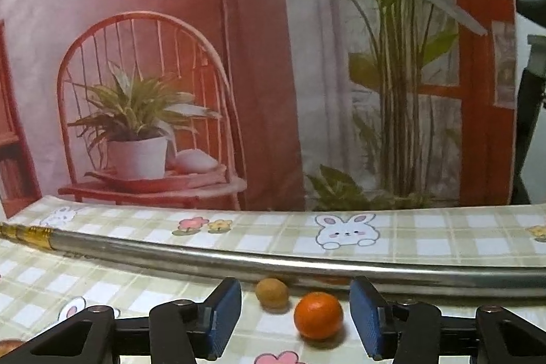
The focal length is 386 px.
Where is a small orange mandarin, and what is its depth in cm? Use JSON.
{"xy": [318, 315], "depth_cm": 30.0}
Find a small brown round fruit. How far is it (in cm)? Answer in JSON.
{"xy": [270, 293], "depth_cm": 34.8}
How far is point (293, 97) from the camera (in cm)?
70.4
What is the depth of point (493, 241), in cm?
41.4
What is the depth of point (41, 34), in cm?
69.9
